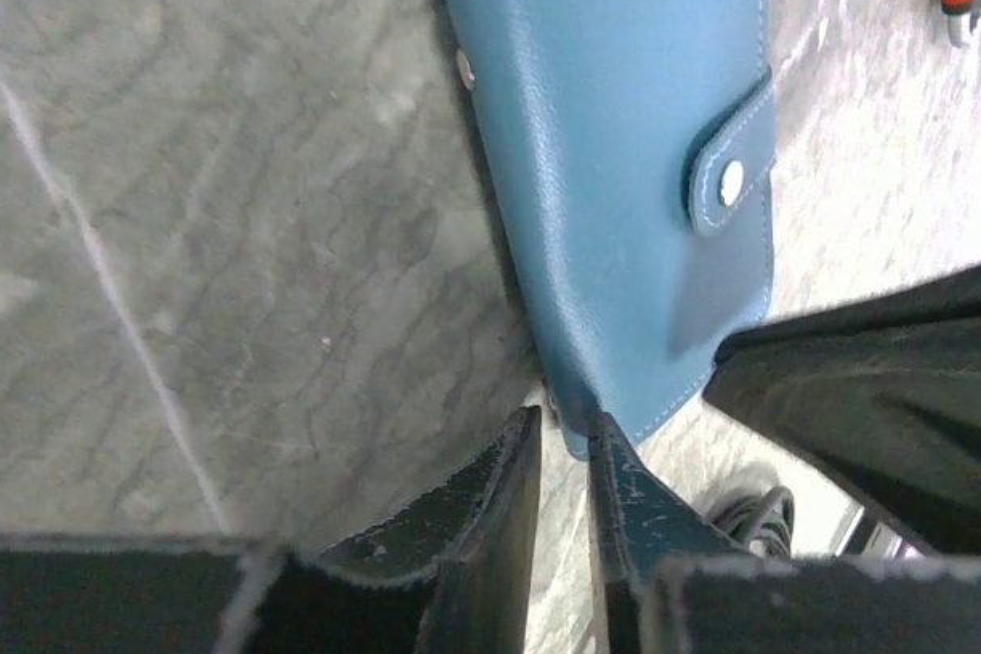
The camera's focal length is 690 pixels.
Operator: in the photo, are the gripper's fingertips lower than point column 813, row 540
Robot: no
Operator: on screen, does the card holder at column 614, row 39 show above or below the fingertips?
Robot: above
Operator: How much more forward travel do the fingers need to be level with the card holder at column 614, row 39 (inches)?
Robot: 1.2 inches
